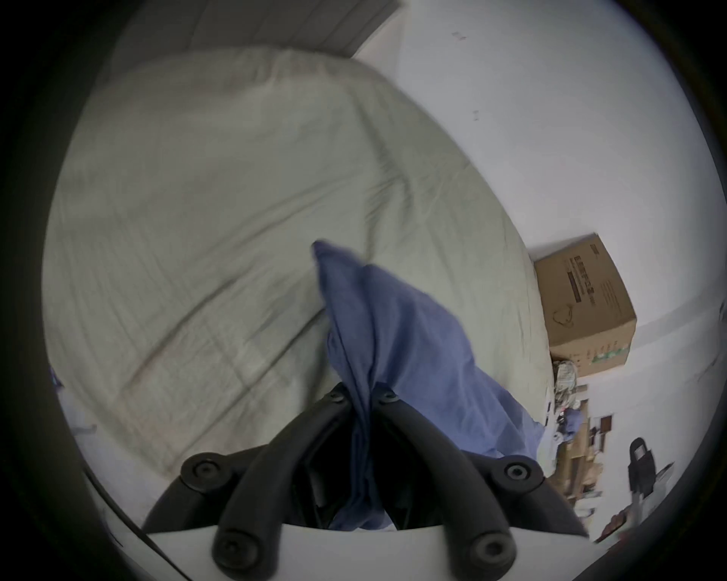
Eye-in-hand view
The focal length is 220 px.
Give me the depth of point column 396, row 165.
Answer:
~31.5 cm.
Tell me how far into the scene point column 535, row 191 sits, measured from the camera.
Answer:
~77.5 cm.
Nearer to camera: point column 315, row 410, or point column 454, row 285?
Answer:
Point column 315, row 410.
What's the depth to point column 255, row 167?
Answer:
~16.2 cm.
